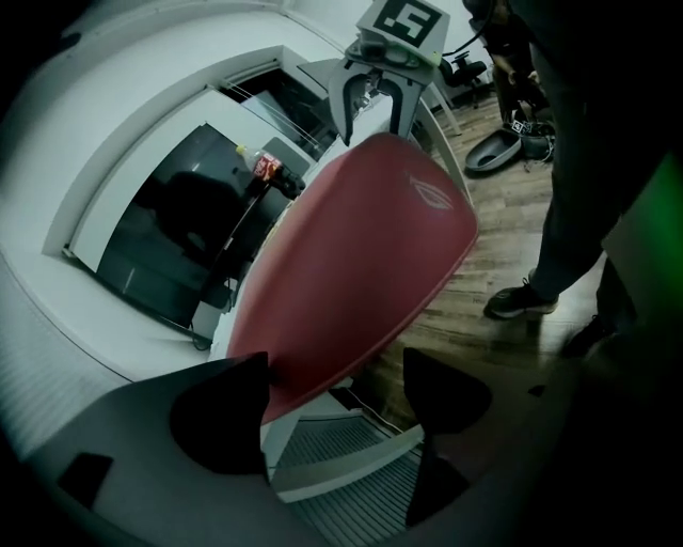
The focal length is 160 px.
If I'm looking through this camera, how far away is the point at (481, 345)?
a) 95 centimetres b) 51 centimetres
b
what is distance of the point at (218, 337) to the camera
a) 23 centimetres b) 44 centimetres c) 13 centimetres
b
At what distance from the camera does the point at (275, 143) appear?
a) 14 centimetres b) 6 centimetres c) 30 centimetres d) 64 centimetres
d
What's the camera's distance to the point at (235, 160)?
a) 84 centimetres b) 44 centimetres c) 23 centimetres
b
Quick check: how far is the point at (235, 160) from the point at (442, 326)?
a) 199 centimetres b) 112 centimetres c) 63 centimetres
b
Give an estimate of the distance between the point at (481, 345) and the point at (265, 220).
a) 107 centimetres b) 26 centimetres c) 53 centimetres
a
Length of the straight line joining the point at (275, 143) and the point at (231, 178)?
a) 18 centimetres b) 38 centimetres
b
Please report the distance between the lens and the point at (442, 326).
a) 117 centimetres b) 69 centimetres c) 200 centimetres d) 40 centimetres
b
